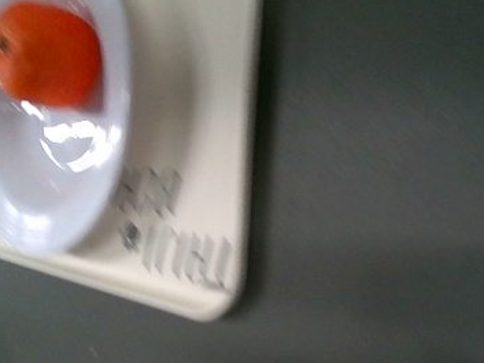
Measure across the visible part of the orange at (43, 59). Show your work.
Physical span ≈ 6.7 cm
Endpoints: (36, 105), (53, 4)
Apparent span = √((53 - 36)² + (105 - 4)²) = 102 px
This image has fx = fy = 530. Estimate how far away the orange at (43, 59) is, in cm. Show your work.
Depth = focal length · physical span / apparent span = 530 · 6.7 / 102 = 34.8 cm
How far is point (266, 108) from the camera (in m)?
0.296
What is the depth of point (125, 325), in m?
0.377
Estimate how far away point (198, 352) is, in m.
0.336
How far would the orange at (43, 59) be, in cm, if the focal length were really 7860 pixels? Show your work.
Depth = focal length · physical span / apparent span = 7860 · 6.7 / 102 = 516.3 cm
